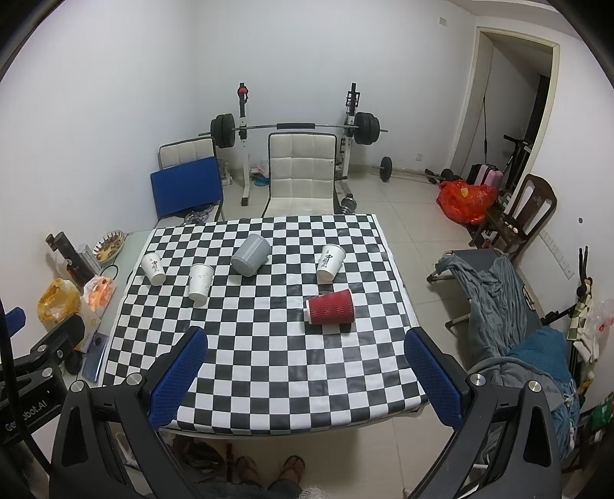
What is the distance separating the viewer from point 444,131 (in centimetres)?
231.2

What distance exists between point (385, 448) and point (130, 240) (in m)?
1.568

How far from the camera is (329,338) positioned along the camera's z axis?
577 millimetres

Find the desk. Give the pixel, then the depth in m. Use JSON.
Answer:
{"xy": [268, 384], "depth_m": 0.493}

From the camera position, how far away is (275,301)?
647 millimetres

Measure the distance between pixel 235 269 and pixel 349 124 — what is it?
1.966 m

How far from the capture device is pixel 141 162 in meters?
1.078

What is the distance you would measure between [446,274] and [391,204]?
997 millimetres

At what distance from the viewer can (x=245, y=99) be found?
1.732 m

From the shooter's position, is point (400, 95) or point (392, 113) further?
point (392, 113)

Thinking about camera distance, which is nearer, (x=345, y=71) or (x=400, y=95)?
(x=345, y=71)

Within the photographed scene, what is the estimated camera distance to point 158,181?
1252 mm

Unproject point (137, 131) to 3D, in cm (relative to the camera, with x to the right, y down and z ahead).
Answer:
(-98.6, -75.2, 96.8)

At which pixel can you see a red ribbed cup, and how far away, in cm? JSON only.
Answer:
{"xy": [329, 307], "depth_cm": 55.9}

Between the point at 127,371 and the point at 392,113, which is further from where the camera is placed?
the point at 392,113

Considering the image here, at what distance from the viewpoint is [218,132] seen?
5.779ft

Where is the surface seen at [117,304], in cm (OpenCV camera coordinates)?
(-63.4, 14.9, 59.7)

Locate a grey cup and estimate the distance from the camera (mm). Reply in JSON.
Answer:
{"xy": [250, 254], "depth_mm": 662}

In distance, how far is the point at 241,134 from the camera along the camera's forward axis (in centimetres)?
195.3

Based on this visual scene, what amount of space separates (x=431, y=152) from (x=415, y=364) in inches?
128.69
